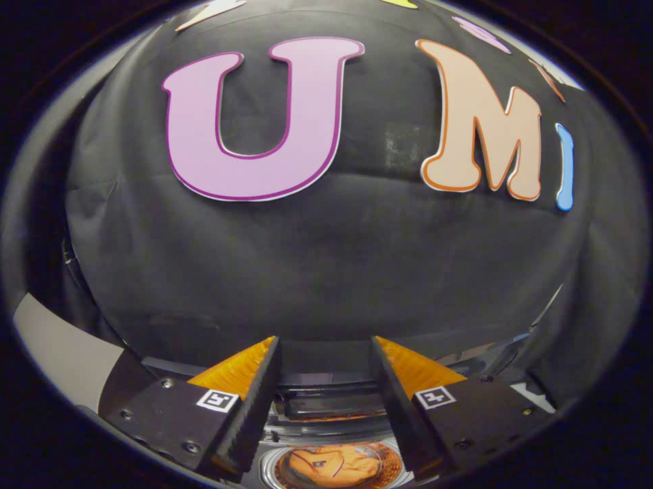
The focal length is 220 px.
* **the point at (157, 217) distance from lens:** 11.9 inches.
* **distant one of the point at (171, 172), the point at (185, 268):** The point at (185, 268).
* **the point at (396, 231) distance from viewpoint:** 12.5 inches.
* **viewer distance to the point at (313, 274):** 13.8 inches.
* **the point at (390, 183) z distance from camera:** 11.1 inches.
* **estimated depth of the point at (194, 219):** 12.1 inches.
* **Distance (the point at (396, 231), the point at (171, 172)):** 14.4 inches.
